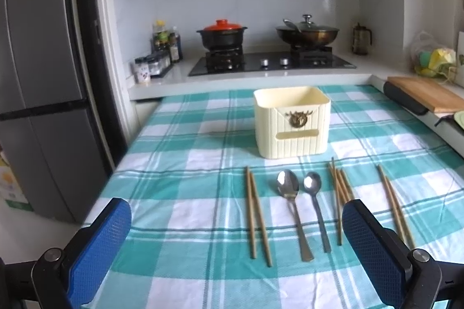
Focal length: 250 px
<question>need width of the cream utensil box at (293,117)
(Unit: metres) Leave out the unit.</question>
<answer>0.165</answer>
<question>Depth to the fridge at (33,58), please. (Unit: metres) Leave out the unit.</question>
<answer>0.855</answer>
